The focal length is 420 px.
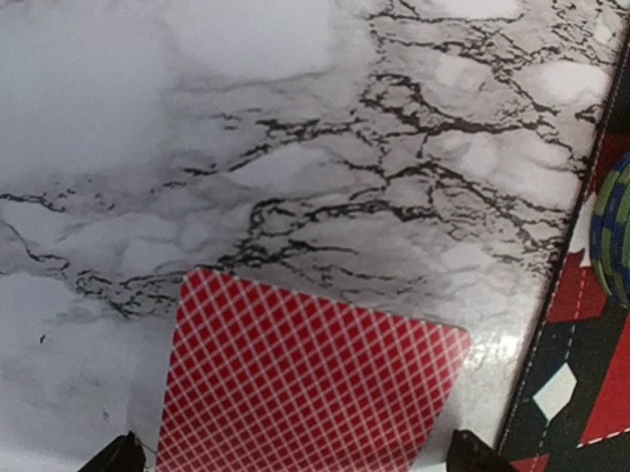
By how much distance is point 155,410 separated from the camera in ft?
0.291

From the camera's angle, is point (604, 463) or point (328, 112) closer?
point (328, 112)

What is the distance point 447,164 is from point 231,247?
45 millimetres

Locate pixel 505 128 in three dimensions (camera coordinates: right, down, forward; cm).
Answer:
(3.8, -2.1, 7.7)

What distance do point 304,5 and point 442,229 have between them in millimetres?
50

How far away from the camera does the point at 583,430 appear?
0.095 m

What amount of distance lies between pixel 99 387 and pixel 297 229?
61 millimetres

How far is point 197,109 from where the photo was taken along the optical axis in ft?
0.240

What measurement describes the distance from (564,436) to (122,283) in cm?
11.9

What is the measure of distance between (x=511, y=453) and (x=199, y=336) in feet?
0.282

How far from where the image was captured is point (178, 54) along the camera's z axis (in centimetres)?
7.1

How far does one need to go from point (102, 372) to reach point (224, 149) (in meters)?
0.059

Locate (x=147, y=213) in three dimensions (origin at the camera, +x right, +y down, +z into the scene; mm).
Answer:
(-32, -4, 77)

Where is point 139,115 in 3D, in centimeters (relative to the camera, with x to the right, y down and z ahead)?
(-3.3, -2.3, 7.3)

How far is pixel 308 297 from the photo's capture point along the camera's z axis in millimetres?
83

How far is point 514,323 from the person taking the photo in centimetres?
8.7

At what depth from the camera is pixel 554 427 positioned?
0.093 meters

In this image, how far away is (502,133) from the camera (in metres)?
0.077

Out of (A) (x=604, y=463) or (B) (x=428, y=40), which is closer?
(B) (x=428, y=40)

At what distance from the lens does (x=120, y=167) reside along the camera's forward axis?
0.246 feet

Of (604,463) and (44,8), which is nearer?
(44,8)
